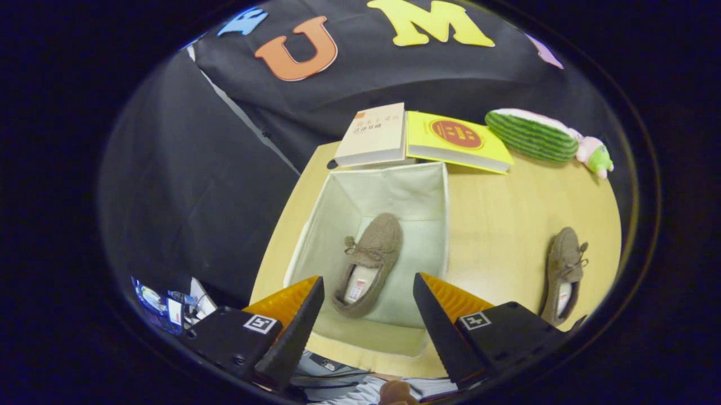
how far away is the surface at (239, 228) from the camera in this shot
Give it in centimetres. Answer in JSON.
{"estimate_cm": 74.7}
Which is nearest the camera out of the surface at (409, 105) and the surface at (502, 252)? Answer in JSON.
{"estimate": "surface at (502, 252)"}
In this photo, does the surface at (334, 152) lie less than 30 cm from the point the shot was taken from? Answer in JSON.
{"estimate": false}
How far is the surface at (428, 233) from where the picture was taken? Give it in centimetres. Answer in JSON.
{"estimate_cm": 32.8}
What distance separates the surface at (225, 283) from the surface at (409, 105)? Give it in centimetres. Answer in JSON.
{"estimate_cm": 125.2}
What's the camera depth reading for the surface at (264, 127)? Give it in centimetres. Answer in JSON.
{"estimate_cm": 76.2}
